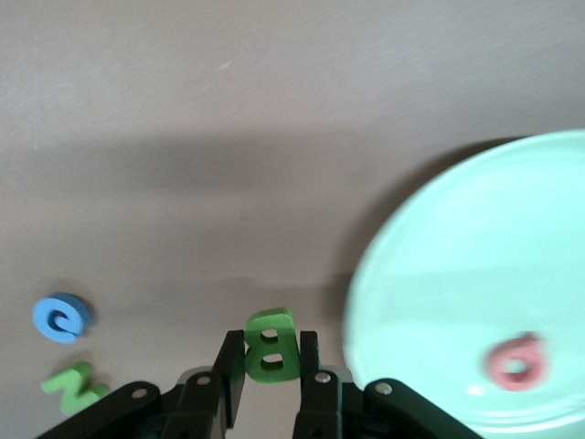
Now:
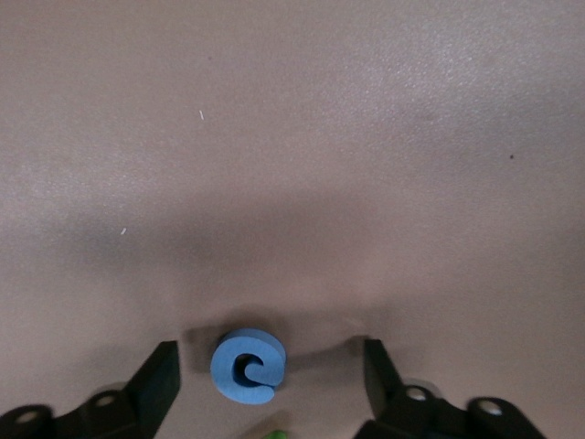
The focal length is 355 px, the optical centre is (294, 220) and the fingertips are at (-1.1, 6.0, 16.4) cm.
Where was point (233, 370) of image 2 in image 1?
[48, 319]
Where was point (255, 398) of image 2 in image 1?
[63, 339]
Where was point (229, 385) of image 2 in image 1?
[45, 327]
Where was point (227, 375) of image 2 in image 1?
[43, 321]
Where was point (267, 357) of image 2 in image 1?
[70, 314]
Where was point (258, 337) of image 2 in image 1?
[65, 301]
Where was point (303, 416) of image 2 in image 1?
[103, 353]
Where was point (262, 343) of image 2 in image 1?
[67, 305]
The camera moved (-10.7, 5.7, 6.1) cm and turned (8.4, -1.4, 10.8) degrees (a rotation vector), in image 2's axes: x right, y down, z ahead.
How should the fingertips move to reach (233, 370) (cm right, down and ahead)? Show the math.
In image 1: (48, 319)
Lens distortion: small
Corrected for the turn = (48, 319) rotated by (-8.4, 1.4, -10.8) degrees = (74, 422)
Disparity in x = 74 - 233 = -159 px
Pixels from centre = 74 - 294 = -220 px
Depth = (focal length * move right - pixels from centre * move ahead) / disparity = (355 * (-10.7) - (-220) * 6.1) / (-159) = (-3798.5 - (-1342)) / (-159) = -2456.5 / (-159) = 15.4 cm
Right of the camera = (x - centre x) * depth / focal length = (233 - 294) * 15.4 / 355 = -2.6 cm
Down from the camera = (y - centre y) * depth / focal length = (370 - 220) * 15.4 / 355 = 6.5 cm
Offset = (right, down, depth) - fingertips = (-2.6, 6.5, 15.4) - (-1.1, 6.0, 16.4) = (-1.5, 0.5, -1.0) cm
Would closing now pinch that exact spot? yes
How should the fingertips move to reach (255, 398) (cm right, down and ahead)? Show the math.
In image 1: (63, 339)
Lens distortion: small
Corrected for the turn = (63, 339) rotated by (-8.4, 1.4, -10.8) degrees = (92, 442)
Disparity in x = 92 - 255 = -163 px
Pixels from centre = 92 - 294 = -202 px
Depth = (focal length * move right - pixels from centre * move ahead) / disparity = (355 * (-10.7) - (-202) * 6.1) / (-163) = (-3798.5 - (-1232.2)) / (-163) = -2566.3 / (-163) = 15.7 cm
Right of the camera = (x - centre x) * depth / focal length = (255 - 294) * 15.7 / 355 = -1.7 cm
Down from the camera = (y - centre y) * depth / focal length = (398 - 220) * 15.7 / 355 = 7.9 cm
Offset = (right, down, depth) - fingertips = (-1.7, 7.9, 15.7) - (-1.1, 6.0, 16.4) = (-0.6, 1.9, -0.7) cm
Would closing now pinch that exact spot? no
